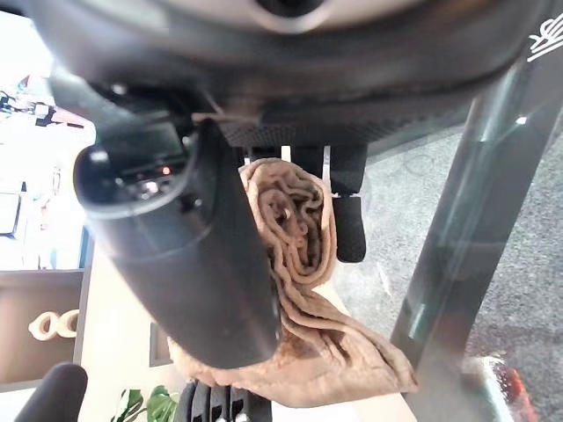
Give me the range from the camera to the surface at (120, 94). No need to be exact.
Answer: 2 in
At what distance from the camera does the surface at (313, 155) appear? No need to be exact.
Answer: 5 in
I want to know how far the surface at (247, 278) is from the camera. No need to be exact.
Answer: 3 in
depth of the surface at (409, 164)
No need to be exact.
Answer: 26 in
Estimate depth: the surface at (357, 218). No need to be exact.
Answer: 5 in
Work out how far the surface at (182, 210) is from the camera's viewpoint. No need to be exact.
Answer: 2 in
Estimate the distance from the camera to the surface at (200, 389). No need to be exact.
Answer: 7 in
